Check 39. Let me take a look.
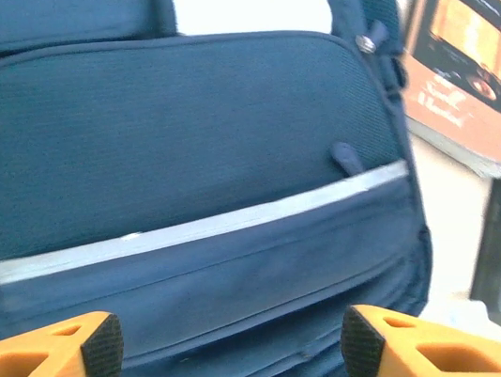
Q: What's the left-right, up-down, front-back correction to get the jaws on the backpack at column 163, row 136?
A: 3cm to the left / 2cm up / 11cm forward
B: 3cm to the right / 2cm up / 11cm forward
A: A
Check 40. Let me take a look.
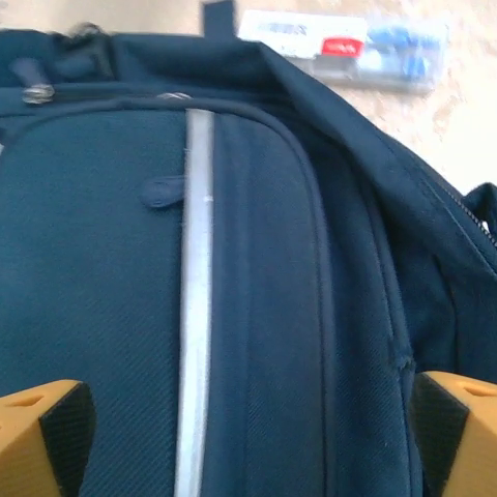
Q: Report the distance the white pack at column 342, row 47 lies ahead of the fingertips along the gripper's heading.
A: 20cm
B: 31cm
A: A
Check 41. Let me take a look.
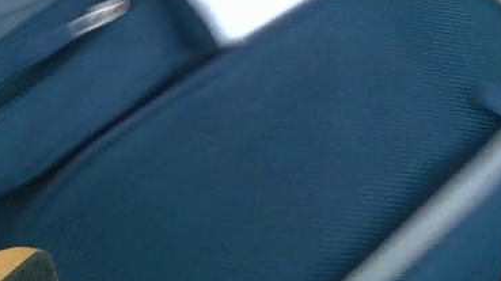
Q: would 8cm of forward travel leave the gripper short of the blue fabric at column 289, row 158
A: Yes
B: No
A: A
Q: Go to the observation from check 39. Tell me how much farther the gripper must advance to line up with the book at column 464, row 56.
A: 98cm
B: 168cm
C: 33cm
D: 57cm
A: C
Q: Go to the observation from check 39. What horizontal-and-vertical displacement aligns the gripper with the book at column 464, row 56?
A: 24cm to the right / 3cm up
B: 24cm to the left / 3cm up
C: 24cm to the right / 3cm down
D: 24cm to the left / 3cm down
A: A
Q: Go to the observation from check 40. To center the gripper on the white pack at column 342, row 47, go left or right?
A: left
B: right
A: B
